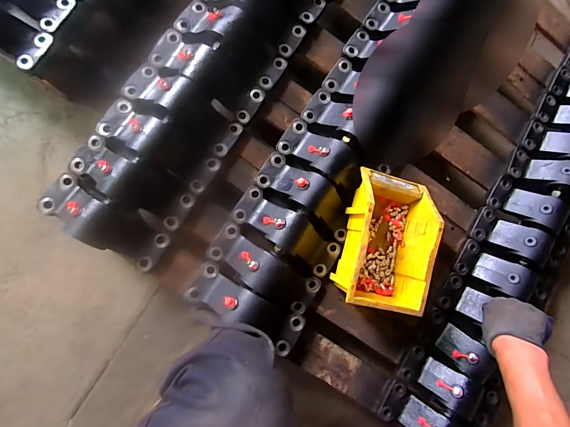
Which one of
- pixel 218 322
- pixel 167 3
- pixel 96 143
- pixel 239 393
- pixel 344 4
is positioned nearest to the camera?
pixel 239 393

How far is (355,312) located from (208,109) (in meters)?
0.496

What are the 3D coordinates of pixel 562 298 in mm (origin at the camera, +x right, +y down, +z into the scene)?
(773, 237, 879)

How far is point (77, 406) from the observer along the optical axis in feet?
2.371

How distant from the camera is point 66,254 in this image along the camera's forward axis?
766 millimetres

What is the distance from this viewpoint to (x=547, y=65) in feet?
2.580

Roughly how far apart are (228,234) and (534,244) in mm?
611

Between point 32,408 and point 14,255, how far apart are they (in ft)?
1.038

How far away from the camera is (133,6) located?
2.667 feet

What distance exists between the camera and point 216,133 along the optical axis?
0.661m

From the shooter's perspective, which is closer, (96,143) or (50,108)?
(96,143)

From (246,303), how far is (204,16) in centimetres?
56.5

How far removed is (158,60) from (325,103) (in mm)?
341

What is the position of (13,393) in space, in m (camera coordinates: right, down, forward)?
(-0.547, 0.365, 0.711)

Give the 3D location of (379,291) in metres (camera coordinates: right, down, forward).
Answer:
(0.191, 0.157, 0.655)

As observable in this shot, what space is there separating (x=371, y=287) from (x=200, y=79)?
509 millimetres

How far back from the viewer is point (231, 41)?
2.100ft

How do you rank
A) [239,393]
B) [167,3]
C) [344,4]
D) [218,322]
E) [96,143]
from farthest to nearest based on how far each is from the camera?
[167,3]
[344,4]
[96,143]
[218,322]
[239,393]

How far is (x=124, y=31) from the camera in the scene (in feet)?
2.718

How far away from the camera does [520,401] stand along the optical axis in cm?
44.3

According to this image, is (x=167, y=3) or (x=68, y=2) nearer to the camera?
(x=68, y=2)

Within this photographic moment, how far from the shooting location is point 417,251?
62.2 centimetres
